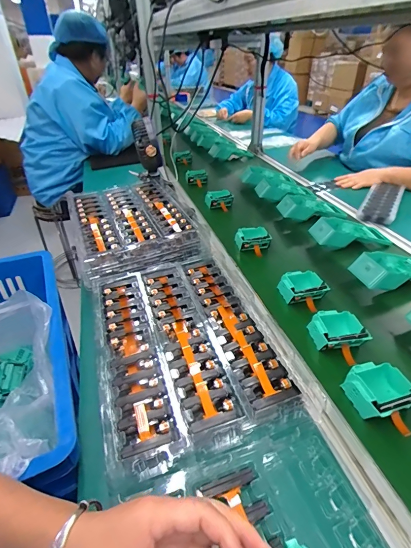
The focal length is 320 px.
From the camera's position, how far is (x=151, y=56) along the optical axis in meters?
1.161

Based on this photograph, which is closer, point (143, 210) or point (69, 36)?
point (143, 210)

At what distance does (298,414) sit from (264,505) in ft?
0.366

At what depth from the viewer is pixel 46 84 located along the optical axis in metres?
1.295

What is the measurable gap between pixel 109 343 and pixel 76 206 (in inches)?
19.04

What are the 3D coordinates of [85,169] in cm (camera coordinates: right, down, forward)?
(-54.8, -47.9, 145.5)

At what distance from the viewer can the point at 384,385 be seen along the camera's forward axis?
45.3 centimetres

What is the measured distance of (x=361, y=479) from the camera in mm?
361

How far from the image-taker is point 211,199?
38.31 inches

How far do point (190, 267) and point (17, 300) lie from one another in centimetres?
31.7

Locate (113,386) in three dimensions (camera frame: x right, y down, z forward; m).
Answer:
(-0.127, 0.155, 0.439)

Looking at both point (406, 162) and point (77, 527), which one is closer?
point (77, 527)

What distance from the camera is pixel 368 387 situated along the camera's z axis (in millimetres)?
454

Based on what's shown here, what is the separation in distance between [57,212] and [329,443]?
158.1 cm

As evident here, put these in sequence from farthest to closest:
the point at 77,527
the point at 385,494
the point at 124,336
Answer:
the point at 124,336
the point at 385,494
the point at 77,527

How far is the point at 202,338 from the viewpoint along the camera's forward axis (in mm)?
498

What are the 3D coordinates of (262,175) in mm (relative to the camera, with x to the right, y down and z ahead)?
(196, -340, 1097)

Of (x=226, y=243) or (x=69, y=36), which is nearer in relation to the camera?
(x=226, y=243)

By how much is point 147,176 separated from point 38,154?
0.662m

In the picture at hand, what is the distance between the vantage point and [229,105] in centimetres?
223.9

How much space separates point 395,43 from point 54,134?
4.328ft

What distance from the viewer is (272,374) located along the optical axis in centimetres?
43.6

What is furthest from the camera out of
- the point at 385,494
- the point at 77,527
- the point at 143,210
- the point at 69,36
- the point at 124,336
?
the point at 69,36
